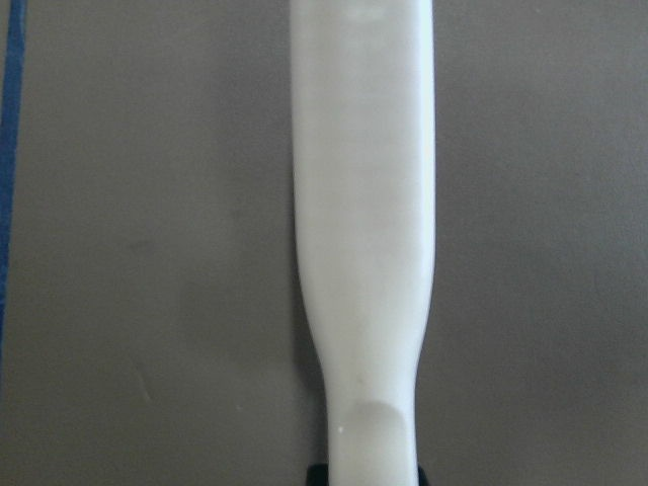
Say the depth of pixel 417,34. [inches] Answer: 5.6 inches
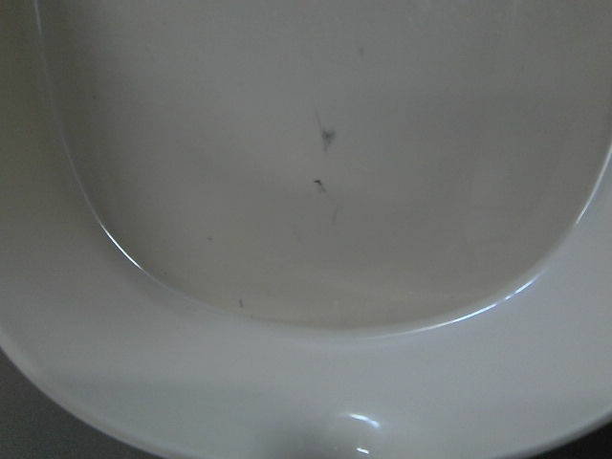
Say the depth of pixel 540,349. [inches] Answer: 5.3 inches
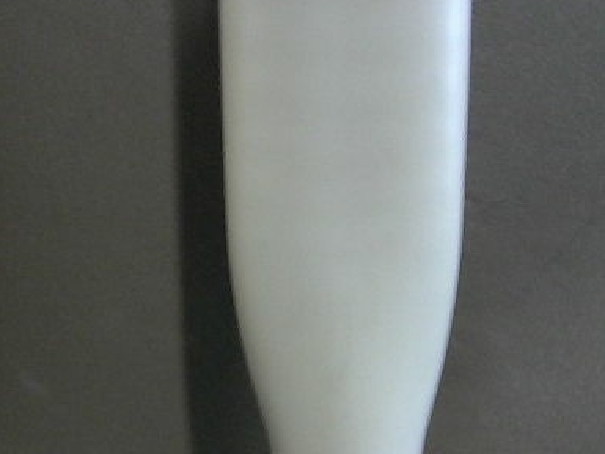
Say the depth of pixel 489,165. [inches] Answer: 7.5 inches
